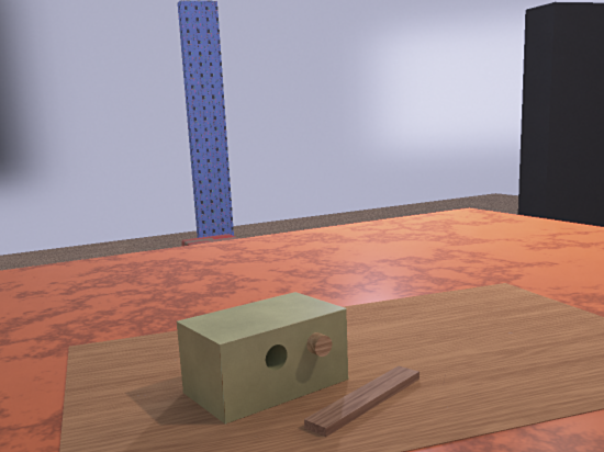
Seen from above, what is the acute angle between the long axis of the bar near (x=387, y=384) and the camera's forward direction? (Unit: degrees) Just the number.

42

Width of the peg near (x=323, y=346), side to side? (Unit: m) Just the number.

0.018

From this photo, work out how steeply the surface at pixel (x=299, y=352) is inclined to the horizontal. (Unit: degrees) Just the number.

90

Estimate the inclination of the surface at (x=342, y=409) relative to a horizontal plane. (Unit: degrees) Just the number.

1

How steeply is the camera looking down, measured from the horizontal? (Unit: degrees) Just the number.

10

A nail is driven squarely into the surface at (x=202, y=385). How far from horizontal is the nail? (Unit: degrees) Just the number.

0

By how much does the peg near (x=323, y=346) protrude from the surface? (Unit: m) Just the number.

0.011

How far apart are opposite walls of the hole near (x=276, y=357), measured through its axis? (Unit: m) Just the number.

0.022

